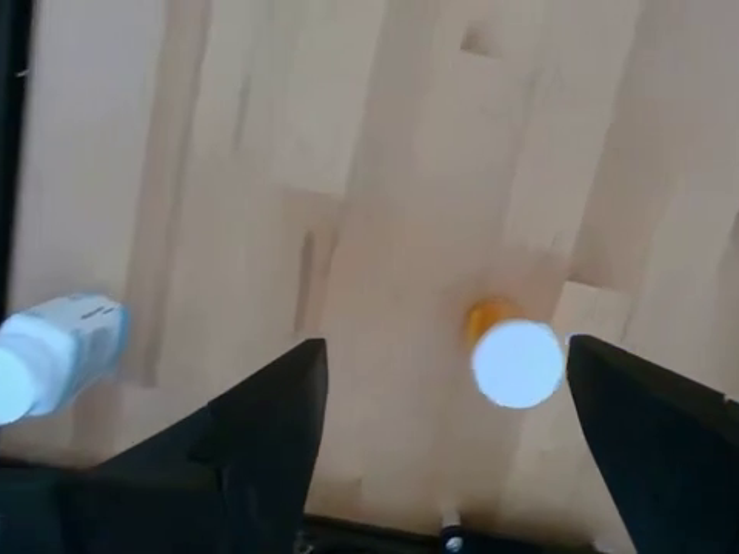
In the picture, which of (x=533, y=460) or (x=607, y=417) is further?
(x=533, y=460)

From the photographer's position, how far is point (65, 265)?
31.6cm

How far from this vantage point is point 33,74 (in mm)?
296

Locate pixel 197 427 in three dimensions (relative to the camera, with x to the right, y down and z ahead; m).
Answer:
(-0.023, 0.020, 0.068)

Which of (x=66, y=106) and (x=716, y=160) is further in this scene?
(x=66, y=106)

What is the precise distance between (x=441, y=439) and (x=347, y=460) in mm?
63

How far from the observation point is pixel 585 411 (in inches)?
3.74

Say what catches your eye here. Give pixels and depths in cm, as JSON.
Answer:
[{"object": "white bottle", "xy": [39, 357], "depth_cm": 24.7}]

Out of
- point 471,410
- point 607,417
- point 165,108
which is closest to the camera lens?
point 607,417

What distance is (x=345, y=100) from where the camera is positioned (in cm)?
28.5

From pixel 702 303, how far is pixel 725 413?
276 mm

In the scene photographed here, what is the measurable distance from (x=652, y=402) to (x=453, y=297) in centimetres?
22.9

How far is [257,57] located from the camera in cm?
28.4

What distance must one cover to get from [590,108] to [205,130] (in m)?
0.223

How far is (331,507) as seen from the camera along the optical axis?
333 mm

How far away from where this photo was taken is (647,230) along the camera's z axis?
28.6cm

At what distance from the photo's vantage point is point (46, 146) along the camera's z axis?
30.3 cm

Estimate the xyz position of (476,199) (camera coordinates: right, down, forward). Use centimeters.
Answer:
(6.4, -4.6, 29.0)
